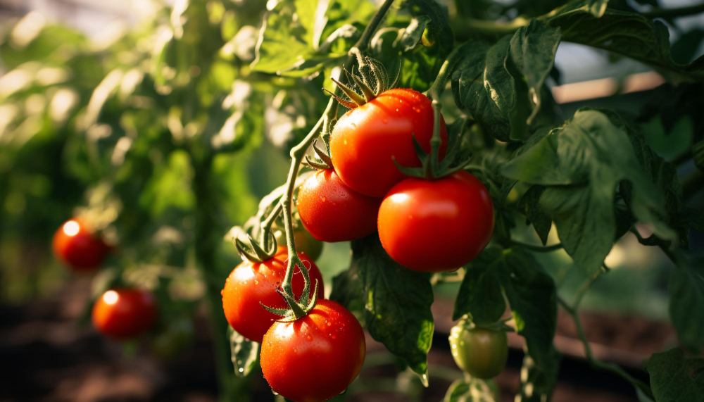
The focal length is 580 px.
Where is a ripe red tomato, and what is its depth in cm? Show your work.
Location: (382, 139)
Opposite edges: (340, 176), (429, 100)
Apparent span = √((429 − 340)² + (176 − 100)²) = 117 px
Real span ≈ 7.0 cm
Depth = focal length × real span ÷ apparent span = 580 × 7.0 ÷ 117 = 34.7 cm
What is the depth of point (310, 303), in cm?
37.7
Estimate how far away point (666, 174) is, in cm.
35.8
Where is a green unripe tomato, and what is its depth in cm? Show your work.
Location: (479, 350)
Opposite edges: (450, 336), (505, 364)
Apparent span = √((505 − 450)² + (364 − 336)²) = 62 px
Real span ≈ 4.9 cm
Depth = focal length × real span ÷ apparent span = 580 × 4.9 ÷ 62 = 45.8 cm
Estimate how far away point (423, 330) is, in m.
0.386
